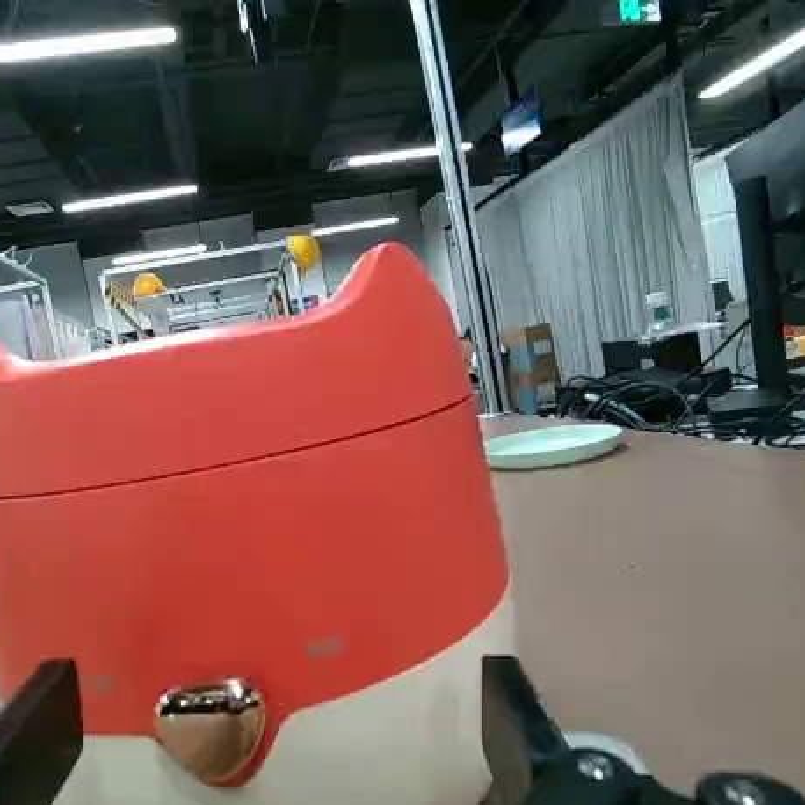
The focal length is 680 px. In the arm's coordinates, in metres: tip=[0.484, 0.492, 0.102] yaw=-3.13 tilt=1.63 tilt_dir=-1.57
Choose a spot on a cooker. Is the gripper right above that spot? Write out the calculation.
Cooker: pixel (271, 600)
Where the gripper would land: (286, 663)
Offset right in the image ≈ -0.001 m
Offset up in the image ≈ 0.006 m
Image right, in the arm's axes = (cos(yaw), sin(yaw)) = (cos(-3.13), sin(-3.13)) = (-1.000, -0.012)
Image up, in the arm's axes = (-sin(yaw), cos(yaw)) = (0.012, -1.000)
Move = offset right · image right + offset up · image up = -0.001 · (-1.000, -0.012) + 0.006 · (0.012, -1.000) = (0.001, -0.006) m
Goal = tip + move = (0.484, 0.492) + (0.001, -0.006) = (0.485, 0.486) m
Distance to move = √(0.001² + (-0.006)²) = 0.006 m
Lined up (within 0.02 m)? 0.006 < 0.02, so yes
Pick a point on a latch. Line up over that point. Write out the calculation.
Latch: pixel (211, 725)
Where the gripper would land: (286, 663)
Offset right in the image ≈ -0.019 m
Offset up in the image ≈ 0.000 m
Image right, in the arm's axes = (cos(yaw), sin(yaw)) = (cos(-3.13), sin(-3.13)) = (-1.000, -0.012)
Image up, in the arm's axes = (-sin(yaw), cos(yaw)) = (0.012, -1.000)
Move = offset right · image right + offset up · image up = -0.019 · (-1.000, -0.012) + 0.000 · (0.012, -1.000) = (0.019, 0.000) m
Goal = tip + move = (0.484, 0.492) + (0.019, 0.000) = (0.503, 0.492) m
Distance to move = √(0.019² + 0.000²) = 0.019 m
Lined up before moving (within 0.02 m)? 0.019 < 0.02, so yes
